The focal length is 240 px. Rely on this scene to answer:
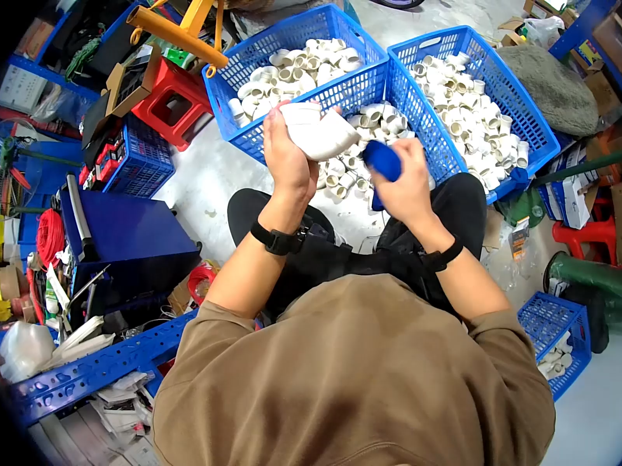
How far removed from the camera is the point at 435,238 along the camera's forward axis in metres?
0.334

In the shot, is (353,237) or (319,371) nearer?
(319,371)

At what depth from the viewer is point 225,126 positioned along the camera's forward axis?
828mm

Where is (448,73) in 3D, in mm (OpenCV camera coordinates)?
(598, -729, 769)

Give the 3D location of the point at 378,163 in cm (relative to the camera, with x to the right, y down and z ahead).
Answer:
(9.7, -10.2, 33.1)

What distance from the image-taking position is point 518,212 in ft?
3.071

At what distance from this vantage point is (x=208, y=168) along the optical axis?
129.5 cm

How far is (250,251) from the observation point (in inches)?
13.38

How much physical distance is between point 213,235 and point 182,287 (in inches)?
13.48

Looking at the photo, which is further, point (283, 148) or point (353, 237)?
point (353, 237)

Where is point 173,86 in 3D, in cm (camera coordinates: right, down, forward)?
(-72.6, -73.5, 90.7)

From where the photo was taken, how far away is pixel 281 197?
1.034 feet

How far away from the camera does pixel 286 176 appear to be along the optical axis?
0.297m

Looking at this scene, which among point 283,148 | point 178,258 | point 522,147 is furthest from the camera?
point 178,258

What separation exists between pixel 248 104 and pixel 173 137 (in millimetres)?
547

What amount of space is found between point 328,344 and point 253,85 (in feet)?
3.569

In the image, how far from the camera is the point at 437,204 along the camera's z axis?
548mm

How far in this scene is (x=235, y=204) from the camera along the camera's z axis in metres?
0.658

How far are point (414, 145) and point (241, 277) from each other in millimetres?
327

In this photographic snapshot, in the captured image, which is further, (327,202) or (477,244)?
(327,202)

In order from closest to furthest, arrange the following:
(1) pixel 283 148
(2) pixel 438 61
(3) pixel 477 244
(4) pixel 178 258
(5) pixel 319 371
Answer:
(5) pixel 319 371
(1) pixel 283 148
(3) pixel 477 244
(2) pixel 438 61
(4) pixel 178 258

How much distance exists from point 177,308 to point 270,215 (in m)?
1.175

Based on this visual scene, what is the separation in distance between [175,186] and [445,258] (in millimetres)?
1499
